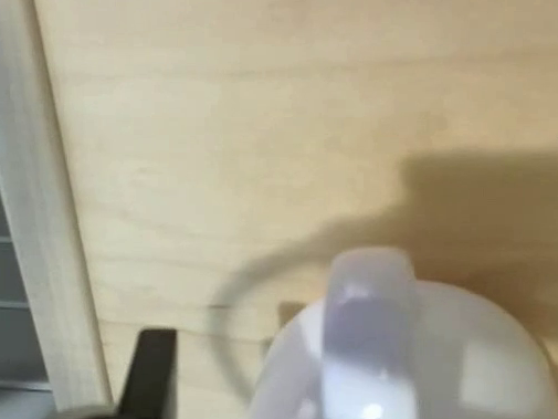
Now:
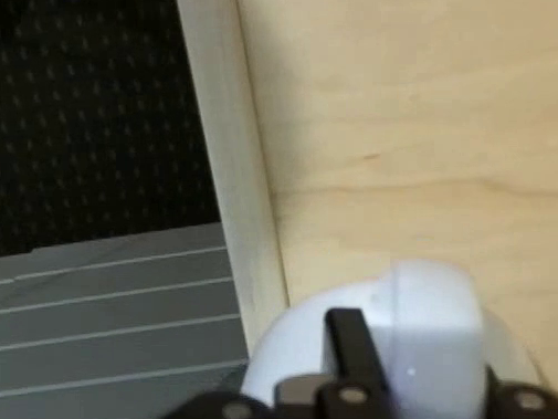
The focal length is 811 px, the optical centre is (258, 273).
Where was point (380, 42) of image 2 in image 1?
[241, 201]
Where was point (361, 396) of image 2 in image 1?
on the gripper
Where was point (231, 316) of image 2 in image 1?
hidden
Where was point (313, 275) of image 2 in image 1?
hidden
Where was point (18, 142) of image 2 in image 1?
out of view
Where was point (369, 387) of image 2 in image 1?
on the gripper
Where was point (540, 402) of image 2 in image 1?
on the gripper
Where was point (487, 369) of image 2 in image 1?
on the gripper
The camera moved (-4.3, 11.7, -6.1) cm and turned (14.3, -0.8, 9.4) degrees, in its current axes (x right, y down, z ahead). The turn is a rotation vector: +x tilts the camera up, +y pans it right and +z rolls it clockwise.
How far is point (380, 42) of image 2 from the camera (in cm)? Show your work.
In image 1: (241, 201)
Lens distortion: small
With the camera's turn undone = (241, 201) rotated by (-14.3, 0.8, -9.4) degrees = (257, 407)
Parallax in y = 407 - 42 = 365 px
Pixels from centre = 407 - 273 = 134 px
Depth = (focal length * move down - pixels from centre * move ahead) / parallax = (811 * 11.7 - 134 * (-6.1)) / 365 = (9488.7 - (-817.4)) / 365 = 10306.1 / 365 = 28.2 cm
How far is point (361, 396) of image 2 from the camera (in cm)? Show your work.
In image 1: it moves with the camera, so can't triangulate
Estimated depth: about 12.7 cm
